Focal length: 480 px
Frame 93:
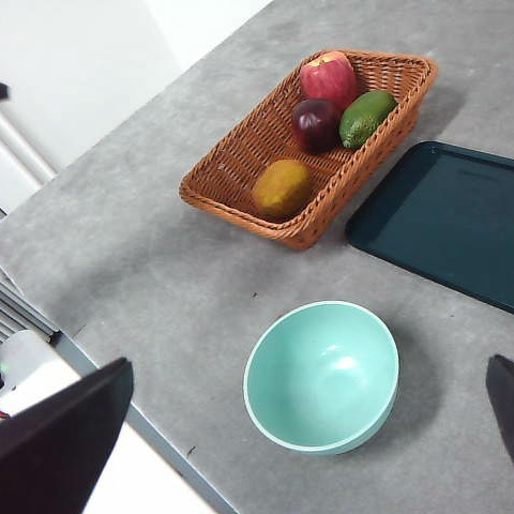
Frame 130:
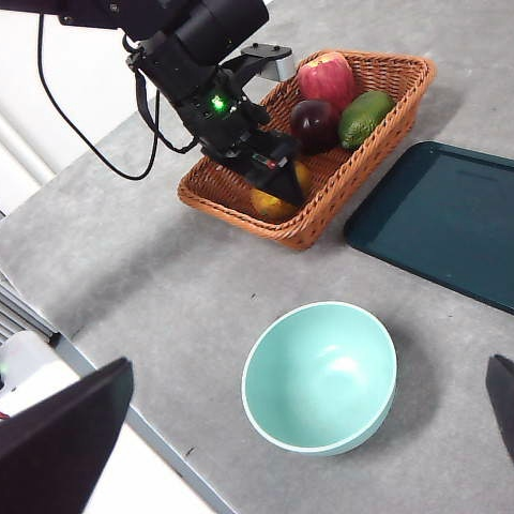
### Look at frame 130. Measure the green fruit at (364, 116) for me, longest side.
About 0.074 meters

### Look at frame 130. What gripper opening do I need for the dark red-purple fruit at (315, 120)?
About 0.055 meters

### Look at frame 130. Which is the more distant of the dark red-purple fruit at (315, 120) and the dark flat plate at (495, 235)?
The dark red-purple fruit

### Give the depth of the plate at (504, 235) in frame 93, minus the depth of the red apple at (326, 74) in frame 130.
-0.131 meters

